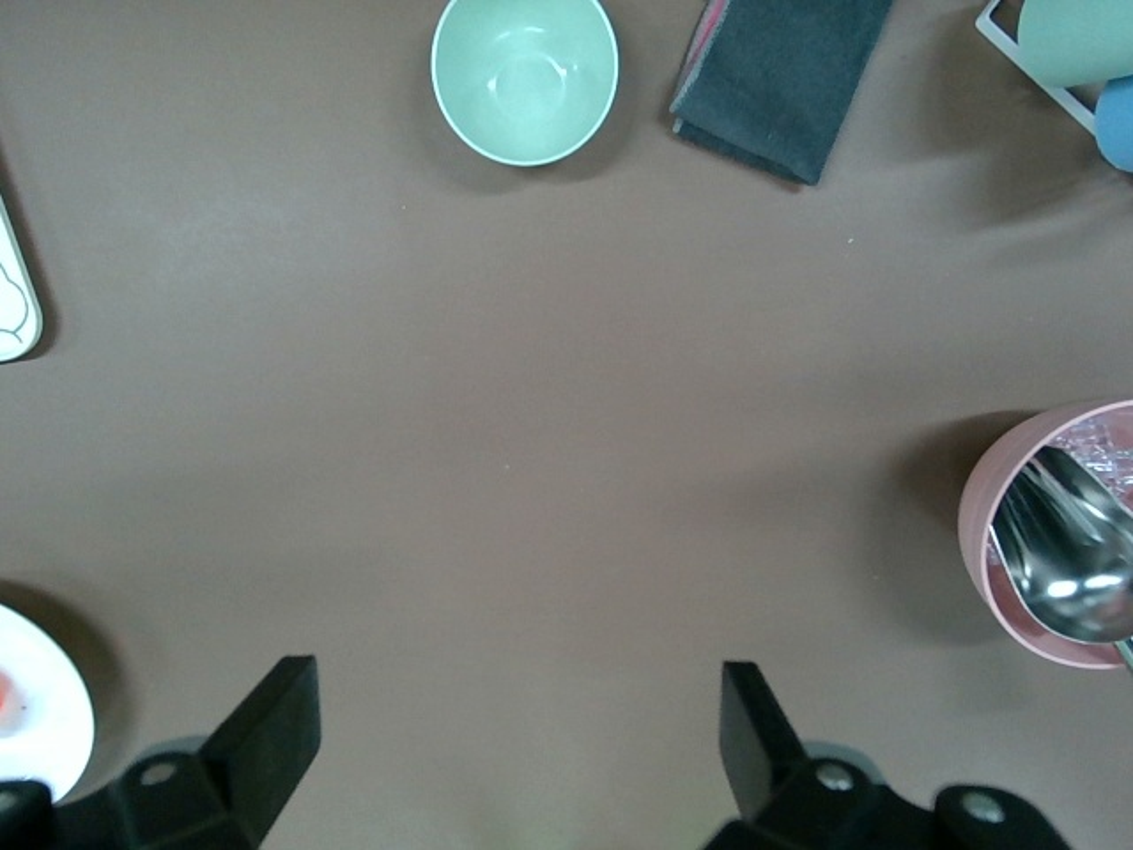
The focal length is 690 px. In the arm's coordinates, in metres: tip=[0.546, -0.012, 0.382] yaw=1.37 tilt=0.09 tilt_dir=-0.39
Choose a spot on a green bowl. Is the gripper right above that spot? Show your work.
Green bowl: at (526, 73)
Going straight down, the gripper lands at: (560, 406)
Offset right in the image ~ -0.019 m
Offset up in the image ~ 0.239 m
Image right, in the arm's axes = (cos(yaw), sin(yaw)) = (cos(1.37), sin(1.37)) = (0.199, 0.980)
Image up, in the arm's axes = (-sin(yaw), cos(yaw)) = (-0.980, 0.199)
Move = offset right * image right + offset up * image up = -0.019 * (0.199, 0.980) + 0.239 * (-0.980, 0.199) = (-0.238, 0.029) m
Goal = tip + move = (0.546, -0.012) + (-0.238, 0.029) = (0.308, 0.017) m
Distance to move = sqrt((-0.238)**2 + 0.029**2) = 0.240 m
Lined up (within 0.02 m)? 0.240 >= 0.02, so no
